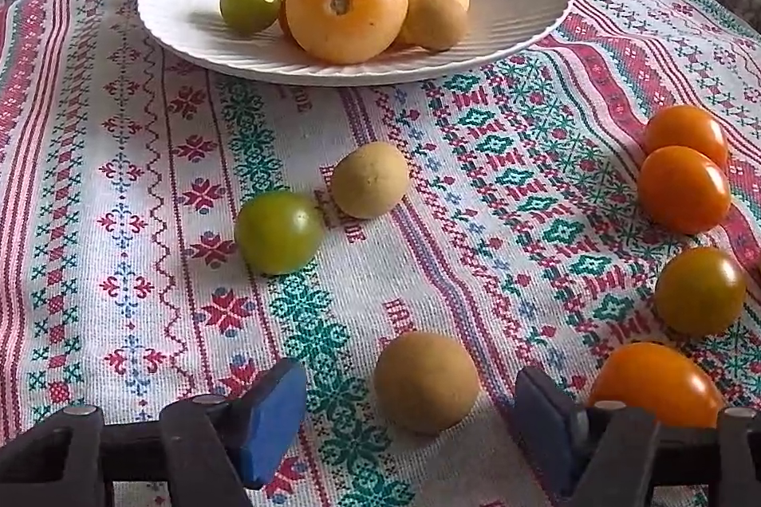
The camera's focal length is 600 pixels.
Q1. To centre the small green tomato at pixel (249,1) in the shot, which way should the camera pan, right or left?
A1. left

Q2. Bucketing x into two bins where bin 0 is the left half, which does the part of the cloth at pixel (28,250) fall in, column 1 or column 0?
A2. column 0

Q3. If the small green tomato at pixel (249,1) were moved halfway toward the tan round fruit at pixel (425,381), would it then be left of the tan round fruit at pixel (425,381) in the camera's view?
A3. yes

